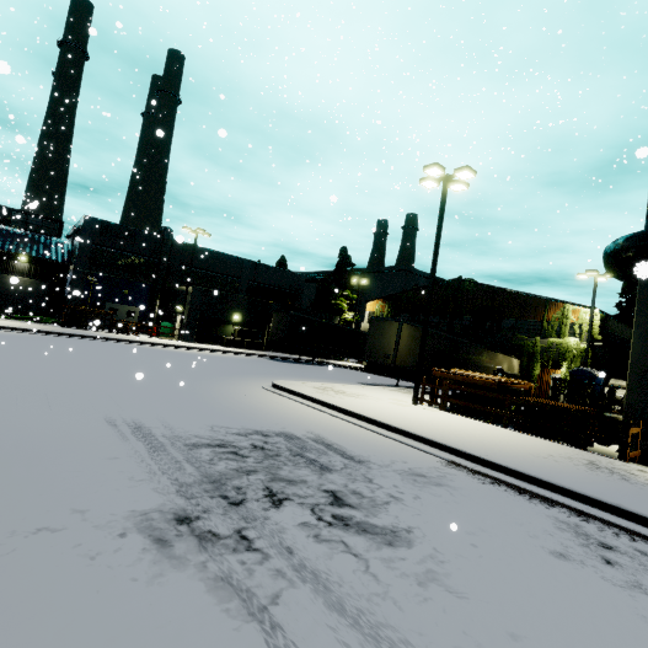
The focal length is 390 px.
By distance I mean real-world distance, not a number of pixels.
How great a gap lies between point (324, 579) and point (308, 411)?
8.94 meters

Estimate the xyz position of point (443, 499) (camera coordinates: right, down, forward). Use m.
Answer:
(2.06, 3.02, 6.70)

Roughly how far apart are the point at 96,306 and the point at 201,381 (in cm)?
2759

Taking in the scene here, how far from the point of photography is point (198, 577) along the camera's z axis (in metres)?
3.76

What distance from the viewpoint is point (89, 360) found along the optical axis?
1685 cm

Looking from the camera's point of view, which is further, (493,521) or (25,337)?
(25,337)

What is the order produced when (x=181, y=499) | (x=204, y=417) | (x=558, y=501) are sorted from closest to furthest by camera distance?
(x=181, y=499) < (x=558, y=501) < (x=204, y=417)

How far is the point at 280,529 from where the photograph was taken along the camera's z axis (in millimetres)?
4886

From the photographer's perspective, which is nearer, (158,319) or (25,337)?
(25,337)

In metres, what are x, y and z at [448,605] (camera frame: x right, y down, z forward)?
(1.23, 2.77, 3.85)

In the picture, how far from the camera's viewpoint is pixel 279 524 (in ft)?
16.4

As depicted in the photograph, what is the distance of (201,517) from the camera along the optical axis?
4913 millimetres

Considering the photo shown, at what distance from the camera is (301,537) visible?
4746 millimetres

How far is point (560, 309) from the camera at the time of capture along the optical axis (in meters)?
30.1

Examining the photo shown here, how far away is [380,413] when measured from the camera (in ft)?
42.4

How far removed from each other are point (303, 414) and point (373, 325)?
13120 mm

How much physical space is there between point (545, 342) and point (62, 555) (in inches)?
1313

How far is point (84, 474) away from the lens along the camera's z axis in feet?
18.6

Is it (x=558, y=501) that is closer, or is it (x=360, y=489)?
(x=360, y=489)

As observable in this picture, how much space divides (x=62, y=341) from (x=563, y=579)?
84.2 ft

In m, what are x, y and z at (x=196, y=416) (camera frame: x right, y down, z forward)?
(-3.20, 2.34, 10.03)

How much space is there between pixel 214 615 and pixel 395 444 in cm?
740

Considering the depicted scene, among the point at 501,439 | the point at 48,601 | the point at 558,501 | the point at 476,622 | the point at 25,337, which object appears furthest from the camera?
the point at 25,337
